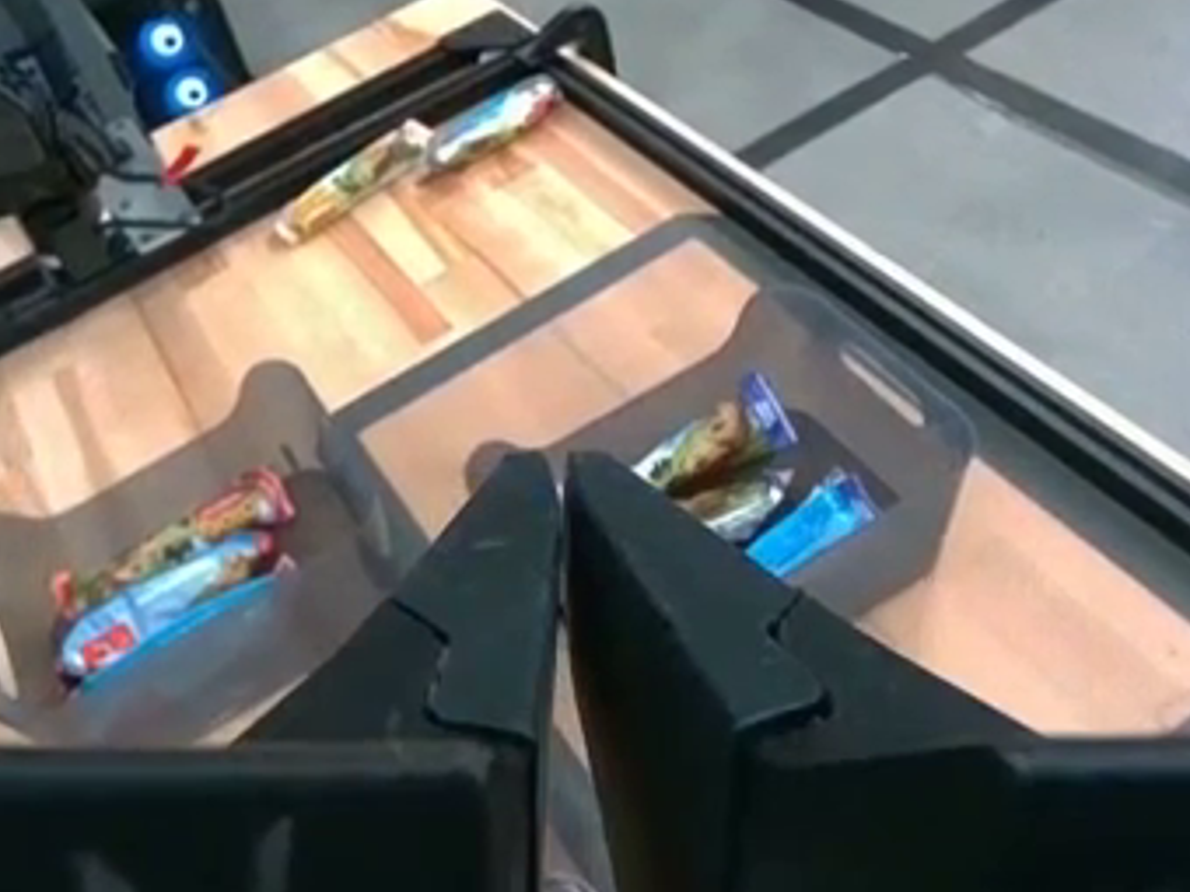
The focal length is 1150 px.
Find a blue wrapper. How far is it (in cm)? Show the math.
Position in the image: (222, 575)
Endpoints: (60, 664), (274, 544)
Apparent size = √((274 - 60)² + (664 - 544)²) = 245 px
Physical size ≈ 12.0 cm
Distance from the camera = focal length × physical size / apparent size = 1150 × 12.0 / 245 = 56.3 cm
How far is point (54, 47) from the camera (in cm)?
185.1
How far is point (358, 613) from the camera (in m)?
0.562
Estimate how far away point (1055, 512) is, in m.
0.531
